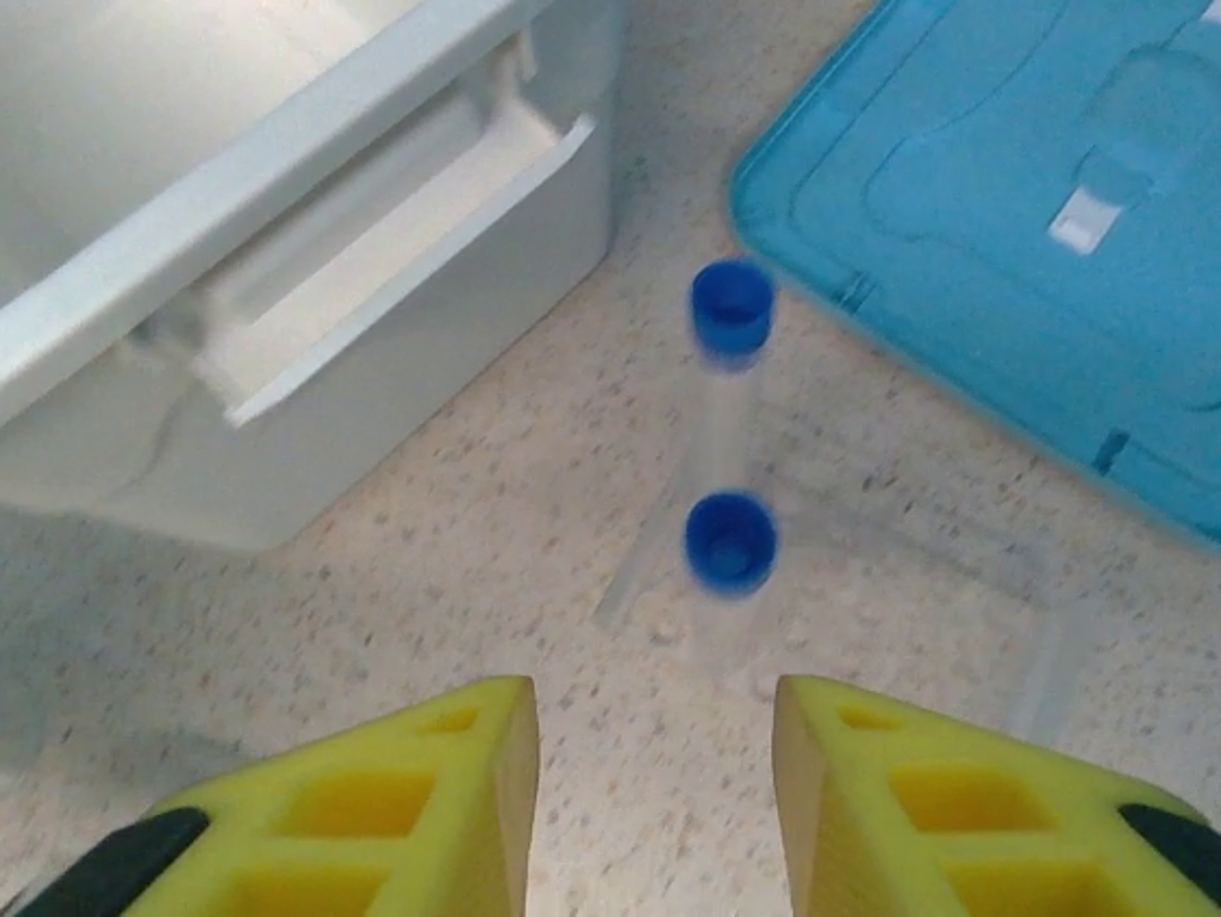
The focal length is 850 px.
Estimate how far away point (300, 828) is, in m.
0.07
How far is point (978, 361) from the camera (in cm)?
31.3
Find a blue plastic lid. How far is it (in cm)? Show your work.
Position in the image: (733, 535)
Endpoints: (731, 492), (731, 596)
Size in pixels = 596 - 492 = 104 px
Real size: about 1.6 cm
Depth = focal length * real size / size in pixels = 850 * 1.6 / 104 = 13.1 cm
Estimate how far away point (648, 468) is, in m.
0.31
